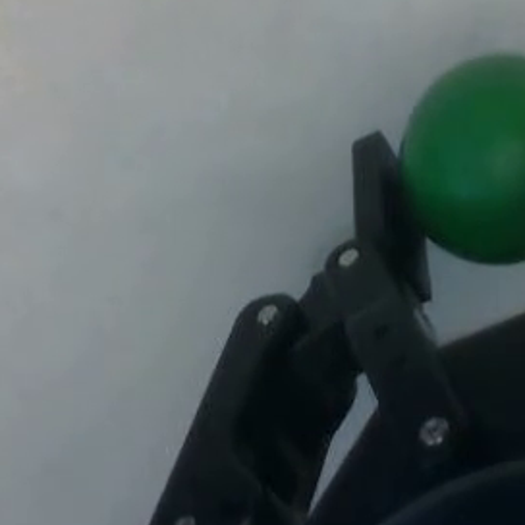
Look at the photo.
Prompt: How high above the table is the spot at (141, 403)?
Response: 0.0 inches.

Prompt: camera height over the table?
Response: 11.9 inches.

